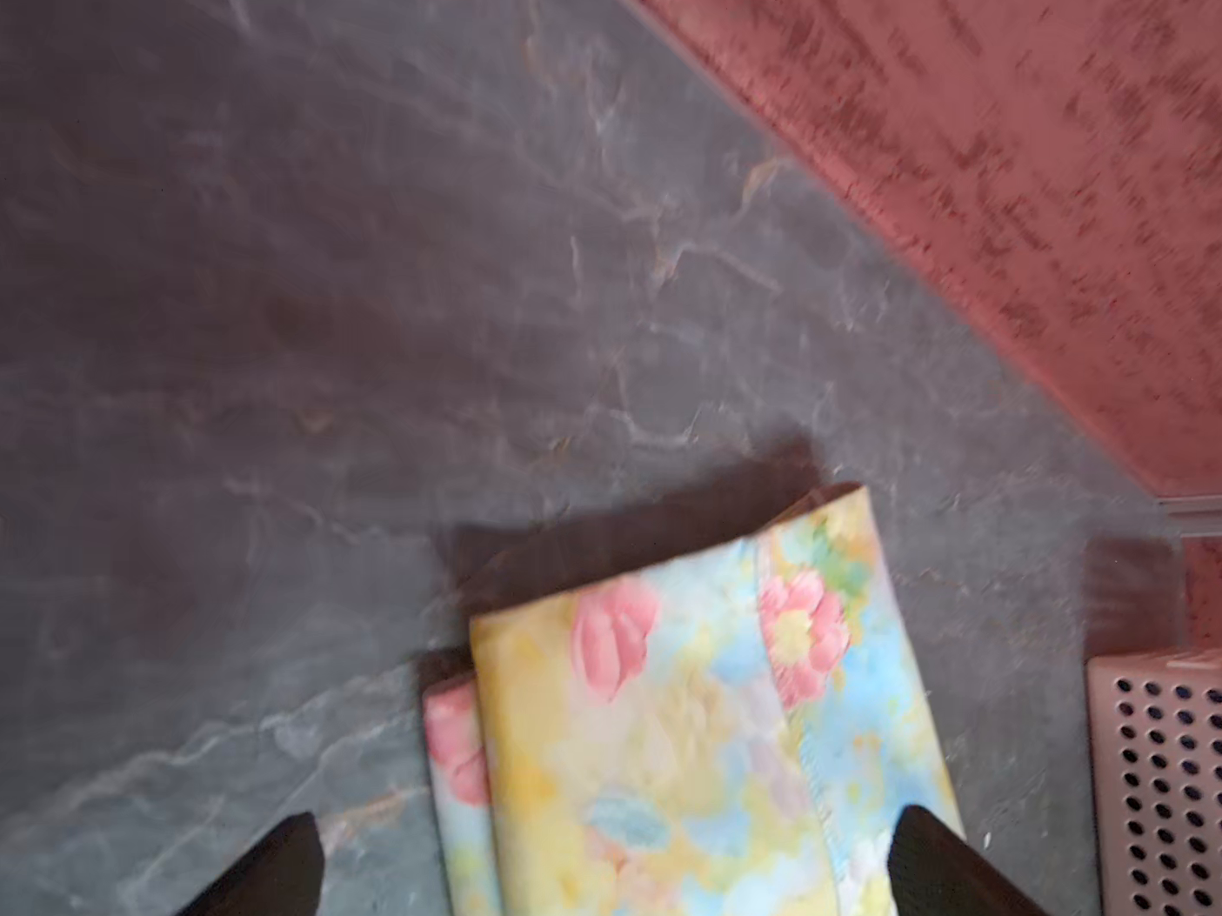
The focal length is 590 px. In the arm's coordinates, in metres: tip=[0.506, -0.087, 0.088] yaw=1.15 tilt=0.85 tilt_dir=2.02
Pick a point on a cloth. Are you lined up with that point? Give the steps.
Cloth: pixel (701, 713)
Spot straight below the gripper: (453, 754)
Error right in the picture ≈ 0.076 m
Error up in the picture ≈ 0.002 m
Picture right, in the arm's axes = (cos(yaw), sin(yaw)) = (cos(1.15), sin(1.15)) = (0.408, 0.913)
Picture up, in the arm's axes = (-sin(yaw), cos(yaw)) = (-0.913, 0.408)
Move = error right × picture right + error up × picture up = 0.076 × (0.408, 0.913) + 0.002 × (-0.913, 0.408) = (0.029, 0.070) m
Goal = tip + move = (0.506, -0.087) + (0.029, 0.070) = (0.535, -0.017) m
Distance to move = √(0.029² + 0.070²) = 0.076 m
Lined up (within 0.02 m)? 0.076 ≥ 0.02, so no
